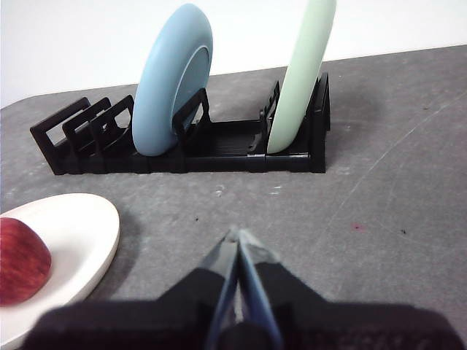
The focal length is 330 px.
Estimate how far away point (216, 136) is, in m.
0.495
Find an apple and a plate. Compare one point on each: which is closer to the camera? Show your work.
Apple: pixel (21, 270), depth: about 27.0 cm
Plate: pixel (80, 233), depth: about 35.6 cm
Depths: 27.0 < 35.6
Answer: apple
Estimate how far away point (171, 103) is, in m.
0.367
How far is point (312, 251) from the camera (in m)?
0.283
